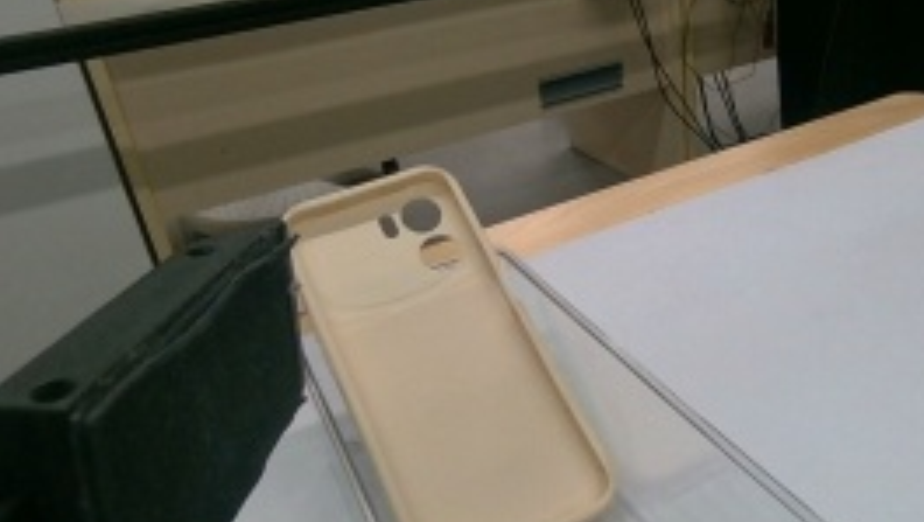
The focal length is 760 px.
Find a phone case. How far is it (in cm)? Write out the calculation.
Pixel: (481, 439)
Edge pixels: (352, 413), (527, 325)
Size in pixels = √((527 − 352)² + (413 − 325)²) = 196 px
Real size ≈ 7.8 cm
Depth = focal length × real size ÷ size in pixels = 760 × 7.8 ÷ 196 = 30.2 cm
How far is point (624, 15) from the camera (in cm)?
170.7
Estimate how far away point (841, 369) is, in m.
0.36
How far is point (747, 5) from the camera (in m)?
1.88
